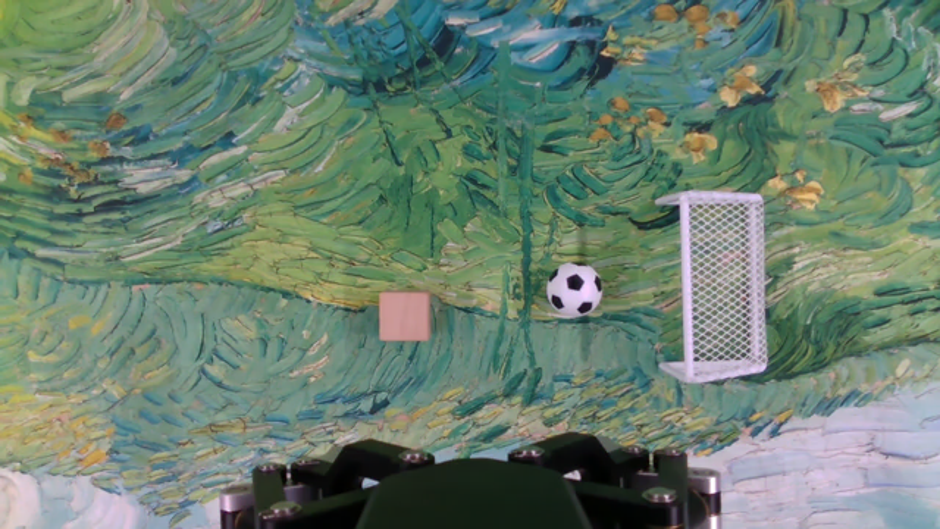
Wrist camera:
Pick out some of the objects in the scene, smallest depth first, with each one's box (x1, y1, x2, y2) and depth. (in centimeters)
- black and white soccer ball: [546, 263, 602, 317], 41.3 cm
- pink wooden cube: [379, 292, 430, 341], 41.8 cm
- white toy soccer goal: [657, 191, 767, 384], 44.2 cm

